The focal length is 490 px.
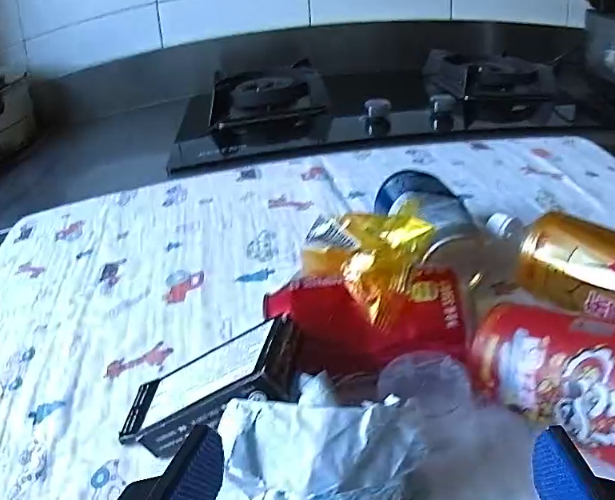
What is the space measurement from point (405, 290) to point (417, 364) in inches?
1.56

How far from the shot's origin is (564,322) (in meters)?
0.215

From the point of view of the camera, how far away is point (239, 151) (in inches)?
26.49

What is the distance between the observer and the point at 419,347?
24.3 cm

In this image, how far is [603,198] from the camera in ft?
1.494

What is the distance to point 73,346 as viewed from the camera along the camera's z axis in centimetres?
34.8

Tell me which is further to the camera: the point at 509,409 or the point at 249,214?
the point at 249,214

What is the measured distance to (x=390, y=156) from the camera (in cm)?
57.7

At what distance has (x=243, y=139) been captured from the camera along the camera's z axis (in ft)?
2.366

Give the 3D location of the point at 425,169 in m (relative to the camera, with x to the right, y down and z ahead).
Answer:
(0.131, -0.092, 0.540)

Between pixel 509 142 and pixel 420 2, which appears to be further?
pixel 420 2

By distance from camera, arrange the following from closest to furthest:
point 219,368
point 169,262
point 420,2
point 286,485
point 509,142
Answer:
point 286,485 → point 219,368 → point 169,262 → point 509,142 → point 420,2

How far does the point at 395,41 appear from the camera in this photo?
3.375 ft

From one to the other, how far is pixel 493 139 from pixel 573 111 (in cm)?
26.0

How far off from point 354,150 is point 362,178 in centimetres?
13.0

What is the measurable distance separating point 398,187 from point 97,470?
284 millimetres

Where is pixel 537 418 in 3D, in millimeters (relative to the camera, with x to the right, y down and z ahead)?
(112, 81, 212)

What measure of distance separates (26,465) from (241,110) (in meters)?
0.663

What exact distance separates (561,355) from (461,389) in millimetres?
50

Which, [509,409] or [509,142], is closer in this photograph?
[509,409]

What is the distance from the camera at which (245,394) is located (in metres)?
0.207

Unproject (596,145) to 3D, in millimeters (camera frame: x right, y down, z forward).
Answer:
(391, -156, 589)

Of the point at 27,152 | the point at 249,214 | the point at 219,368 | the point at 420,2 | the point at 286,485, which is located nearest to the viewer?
the point at 286,485
